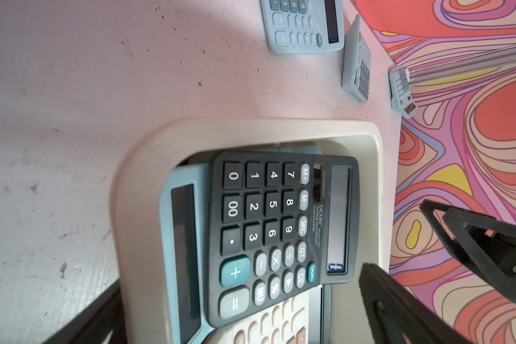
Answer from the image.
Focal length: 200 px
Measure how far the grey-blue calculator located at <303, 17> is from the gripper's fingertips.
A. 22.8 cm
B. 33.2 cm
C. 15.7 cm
B. 33.2 cm

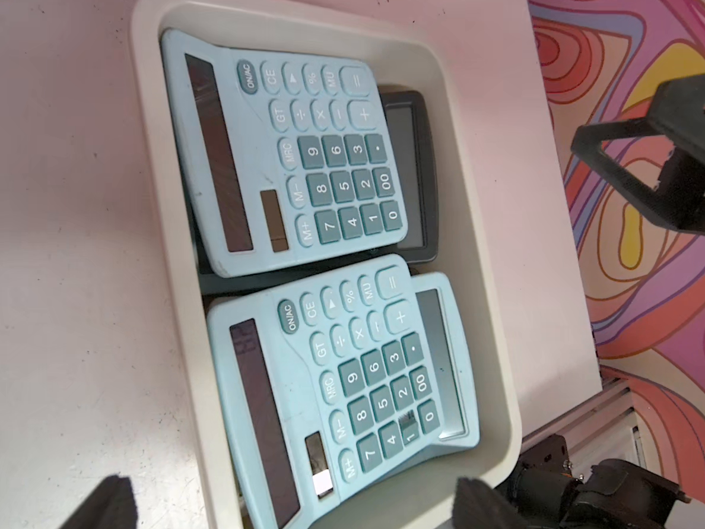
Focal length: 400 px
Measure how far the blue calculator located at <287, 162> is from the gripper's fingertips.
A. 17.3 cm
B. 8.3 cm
A. 17.3 cm

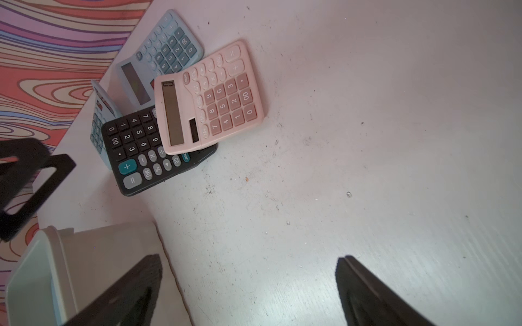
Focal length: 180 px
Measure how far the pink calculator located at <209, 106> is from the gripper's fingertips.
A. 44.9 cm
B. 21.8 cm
B. 21.8 cm

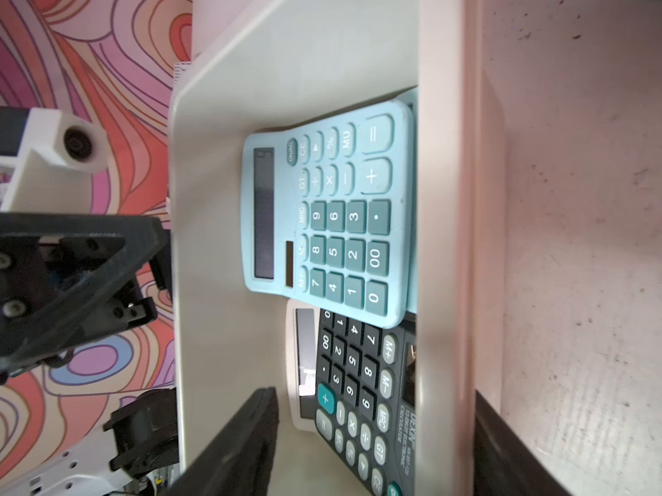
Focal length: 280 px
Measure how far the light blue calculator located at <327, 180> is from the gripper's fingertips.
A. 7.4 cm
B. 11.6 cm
B. 11.6 cm

